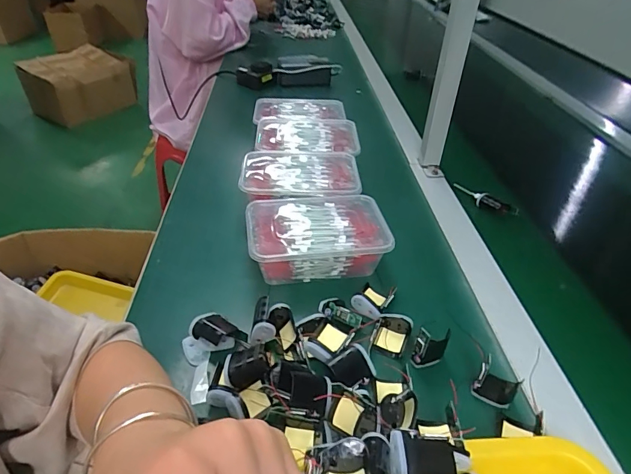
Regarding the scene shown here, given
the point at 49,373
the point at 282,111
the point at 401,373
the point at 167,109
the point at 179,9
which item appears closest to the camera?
the point at 49,373

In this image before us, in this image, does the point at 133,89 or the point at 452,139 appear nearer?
the point at 452,139

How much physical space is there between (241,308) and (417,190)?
0.361 metres

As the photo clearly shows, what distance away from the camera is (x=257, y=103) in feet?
2.519

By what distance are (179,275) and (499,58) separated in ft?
3.239

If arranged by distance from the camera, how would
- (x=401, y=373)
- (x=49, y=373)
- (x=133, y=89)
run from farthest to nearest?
(x=133, y=89), (x=401, y=373), (x=49, y=373)

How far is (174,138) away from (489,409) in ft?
3.947

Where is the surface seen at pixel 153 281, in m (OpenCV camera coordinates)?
(-0.201, 0.055, 0.518)

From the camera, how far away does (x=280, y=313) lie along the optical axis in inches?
16.95

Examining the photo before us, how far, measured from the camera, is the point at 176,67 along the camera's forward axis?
1.195 m

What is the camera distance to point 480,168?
1527 mm

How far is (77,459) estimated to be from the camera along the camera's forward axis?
1.021 ft

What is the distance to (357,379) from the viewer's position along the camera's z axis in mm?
387

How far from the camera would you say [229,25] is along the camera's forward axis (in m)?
1.176

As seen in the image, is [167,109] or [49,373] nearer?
[49,373]

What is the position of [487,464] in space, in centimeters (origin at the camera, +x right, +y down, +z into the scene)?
(13.1, 17.4, 32.0)

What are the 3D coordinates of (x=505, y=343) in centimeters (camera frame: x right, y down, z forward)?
(20.6, 11.6, 45.4)

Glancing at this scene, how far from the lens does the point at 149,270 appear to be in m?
0.518

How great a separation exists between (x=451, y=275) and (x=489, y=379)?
6.27 inches

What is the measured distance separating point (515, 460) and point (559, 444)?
40 millimetres

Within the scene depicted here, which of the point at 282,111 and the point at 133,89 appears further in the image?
the point at 133,89

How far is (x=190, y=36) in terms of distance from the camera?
1.082 m

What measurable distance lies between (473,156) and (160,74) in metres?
1.056
